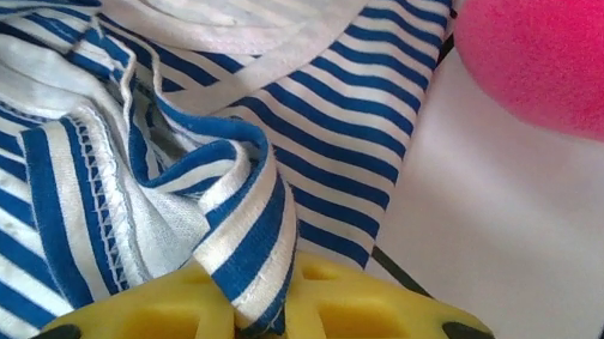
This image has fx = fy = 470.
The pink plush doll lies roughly 111 mm from the fingertips.
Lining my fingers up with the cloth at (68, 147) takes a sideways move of 54 mm left.
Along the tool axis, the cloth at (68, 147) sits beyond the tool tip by 47 mm.
